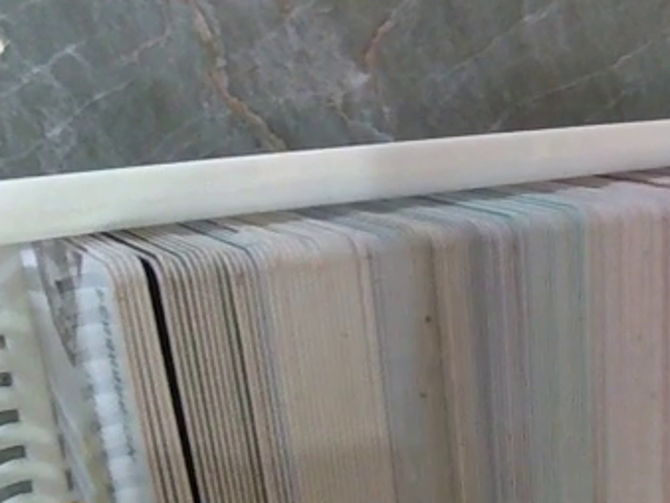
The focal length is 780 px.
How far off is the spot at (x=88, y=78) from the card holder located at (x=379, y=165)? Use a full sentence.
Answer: Between the card holder located at (x=379, y=165) and the spot at (x=88, y=78), the distance is 5.8 cm.
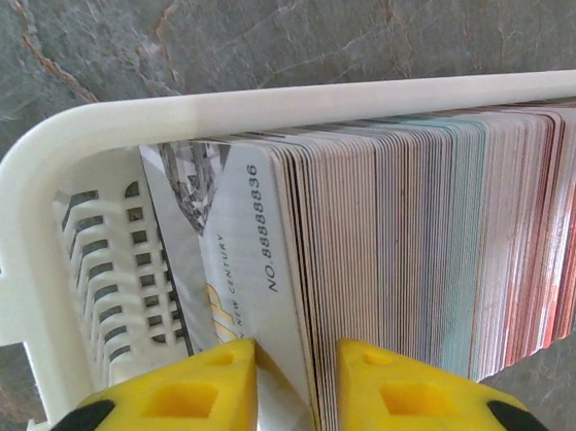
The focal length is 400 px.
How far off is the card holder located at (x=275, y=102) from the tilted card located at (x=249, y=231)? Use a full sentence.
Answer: Between the tilted card located at (x=249, y=231) and the card holder located at (x=275, y=102), the distance is 2.8 cm.
